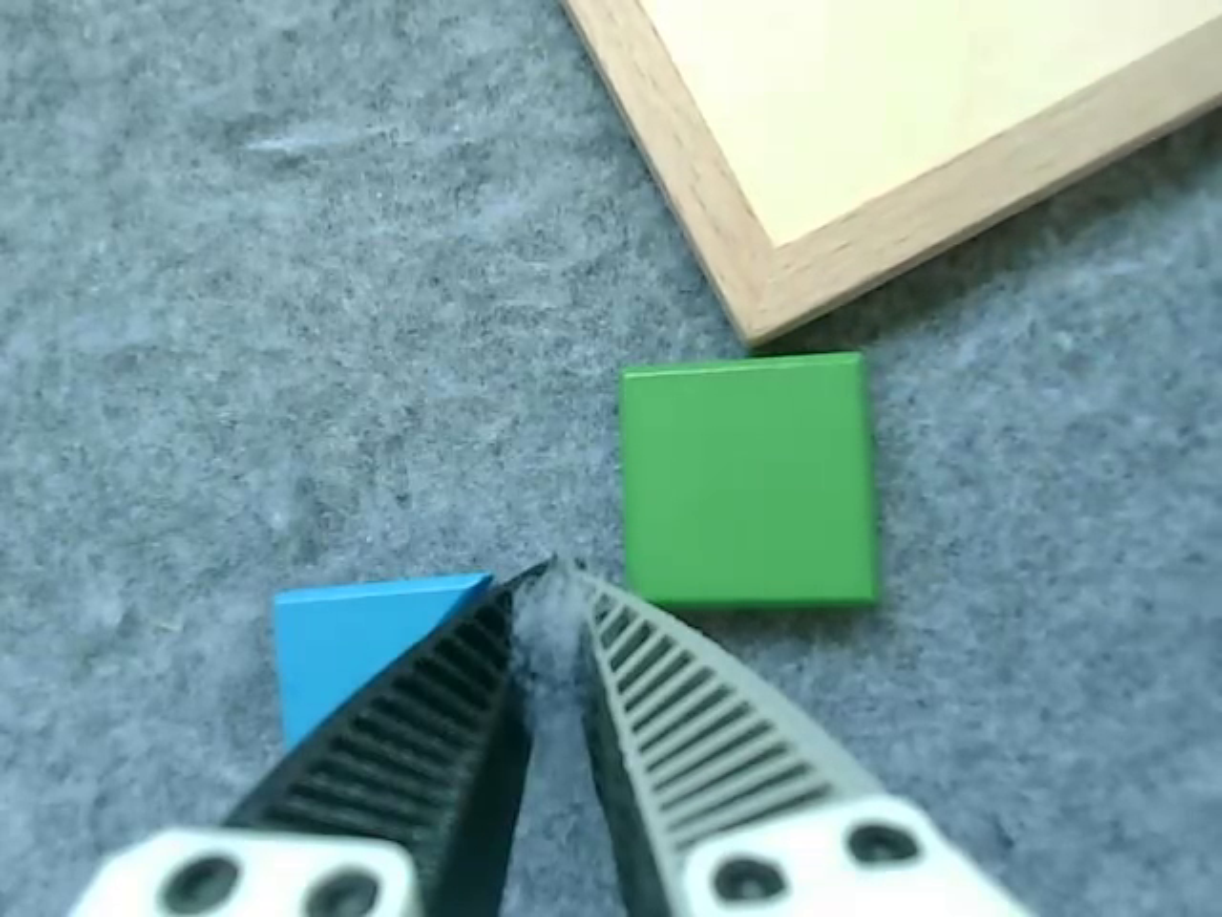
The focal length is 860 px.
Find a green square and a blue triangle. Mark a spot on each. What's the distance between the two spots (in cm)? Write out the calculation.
Green square: at (749, 467), depth: about 12.1 cm
Blue triangle: at (340, 635), depth: about 12.9 cm
Difference in the image plane: about 6.5 cm
Depth difference = 12.9 - 12.1 = 0.8 cm
Distance = sqrt(difference in the image plane^2 + depth difference^2) = sqrt(6.5^2 + 0.8^2) = 6.5 cm
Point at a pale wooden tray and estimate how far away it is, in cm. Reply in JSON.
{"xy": [829, 142], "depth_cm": 12.7}
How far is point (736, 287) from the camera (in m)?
0.13
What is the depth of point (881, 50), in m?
0.13
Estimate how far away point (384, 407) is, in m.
0.14
